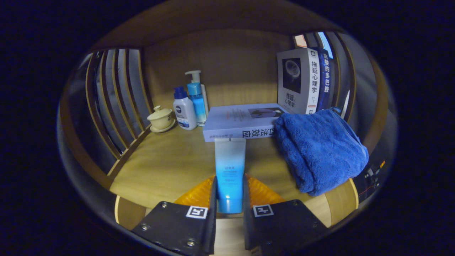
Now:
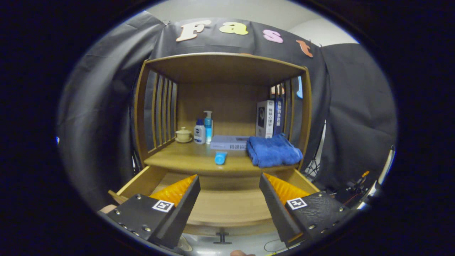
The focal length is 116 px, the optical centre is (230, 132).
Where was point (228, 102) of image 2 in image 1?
[225, 52]
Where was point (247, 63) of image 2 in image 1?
out of view
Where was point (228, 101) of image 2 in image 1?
[225, 50]
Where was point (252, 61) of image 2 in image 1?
out of view
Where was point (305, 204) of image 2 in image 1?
on the gripper
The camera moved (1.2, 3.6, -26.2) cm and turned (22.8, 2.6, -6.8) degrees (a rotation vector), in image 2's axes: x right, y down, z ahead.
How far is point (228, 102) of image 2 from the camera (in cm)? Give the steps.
Same point in image 1: (225, 52)
Lens distortion: too large to triangulate
Depth ≈ 62.8 cm
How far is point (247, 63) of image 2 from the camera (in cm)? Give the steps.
Same point in image 1: out of view, so can't triangulate
Depth ≈ 31.8 cm
